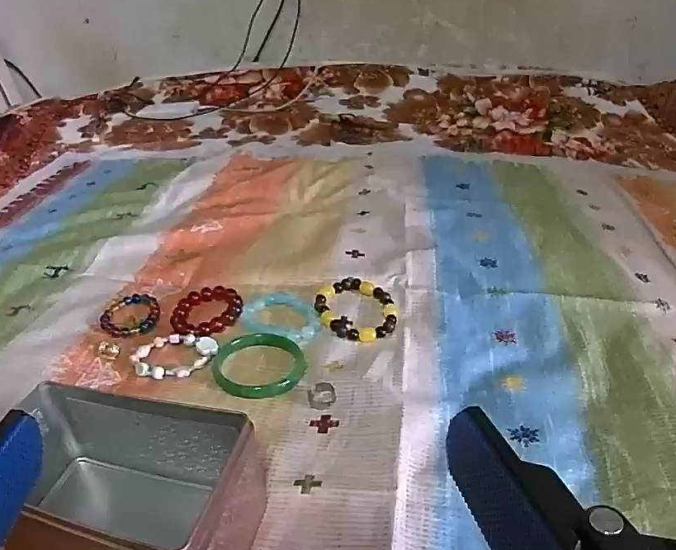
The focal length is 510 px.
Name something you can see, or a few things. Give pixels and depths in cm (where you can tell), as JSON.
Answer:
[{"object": "red bead bracelet", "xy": [207, 309]}, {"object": "green bangle", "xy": [260, 365]}, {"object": "silver ring", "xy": [322, 392]}, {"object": "small gold charm", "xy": [108, 349], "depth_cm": 40.3}, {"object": "dark multicolour bead bracelet", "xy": [130, 315]}, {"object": "white pearl bracelet", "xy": [177, 358]}]

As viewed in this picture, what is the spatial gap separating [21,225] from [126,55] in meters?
0.728

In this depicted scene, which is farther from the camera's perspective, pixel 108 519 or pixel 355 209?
pixel 355 209

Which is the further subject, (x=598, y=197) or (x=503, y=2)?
(x=503, y=2)

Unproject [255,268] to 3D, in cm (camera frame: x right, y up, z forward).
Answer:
(-8.5, 0.6, 52.0)

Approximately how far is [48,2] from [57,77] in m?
0.228

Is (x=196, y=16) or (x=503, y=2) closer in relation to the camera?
(x=503, y=2)

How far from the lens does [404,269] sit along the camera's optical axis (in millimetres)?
503

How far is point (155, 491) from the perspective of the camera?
0.908 feet

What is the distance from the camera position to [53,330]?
42.4 centimetres

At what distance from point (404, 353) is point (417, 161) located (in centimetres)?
47.1

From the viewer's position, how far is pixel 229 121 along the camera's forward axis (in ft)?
3.283

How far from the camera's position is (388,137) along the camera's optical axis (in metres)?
0.900

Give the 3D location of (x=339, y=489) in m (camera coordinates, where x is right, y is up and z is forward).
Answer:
(0.004, -0.126, 0.282)

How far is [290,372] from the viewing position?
386 mm

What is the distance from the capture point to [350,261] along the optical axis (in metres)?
0.521

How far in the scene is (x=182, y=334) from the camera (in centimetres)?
42.6

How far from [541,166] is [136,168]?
695 mm
